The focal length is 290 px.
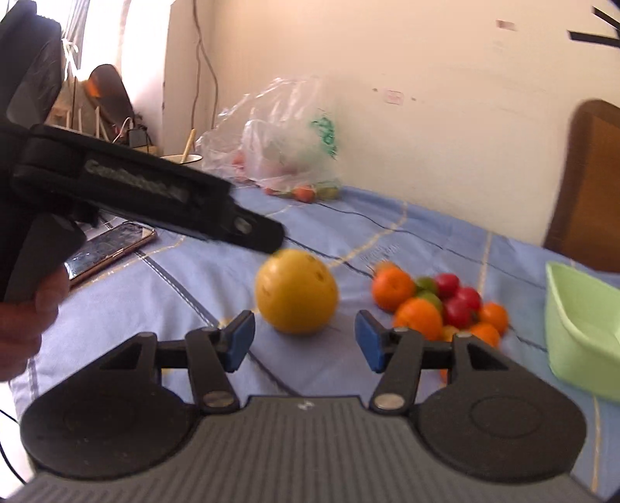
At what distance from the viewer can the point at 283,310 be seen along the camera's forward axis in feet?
0.621

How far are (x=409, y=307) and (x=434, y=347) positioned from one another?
0.390 feet

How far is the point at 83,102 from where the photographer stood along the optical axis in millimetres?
560

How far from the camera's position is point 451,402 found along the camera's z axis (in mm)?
51

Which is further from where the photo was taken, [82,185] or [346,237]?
[346,237]

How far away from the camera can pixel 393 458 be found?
3.9cm

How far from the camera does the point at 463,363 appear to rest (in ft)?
0.217

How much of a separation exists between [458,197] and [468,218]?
4.1 centimetres

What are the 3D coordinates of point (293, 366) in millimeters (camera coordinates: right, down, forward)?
(-6, 80, 183)

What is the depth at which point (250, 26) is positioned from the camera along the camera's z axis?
0.572 metres

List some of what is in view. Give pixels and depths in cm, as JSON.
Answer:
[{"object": "citrus", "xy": [297, 296], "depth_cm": 18.8}]

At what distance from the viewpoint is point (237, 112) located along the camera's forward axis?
1.719 ft

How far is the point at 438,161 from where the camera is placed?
442mm

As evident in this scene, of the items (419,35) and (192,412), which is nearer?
(192,412)

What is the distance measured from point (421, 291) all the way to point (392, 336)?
162mm

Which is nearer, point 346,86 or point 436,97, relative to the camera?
point 436,97

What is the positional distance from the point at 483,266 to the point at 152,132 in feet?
2.820

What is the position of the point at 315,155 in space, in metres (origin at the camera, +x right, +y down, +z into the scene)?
(0.023, -0.172, 0.522)
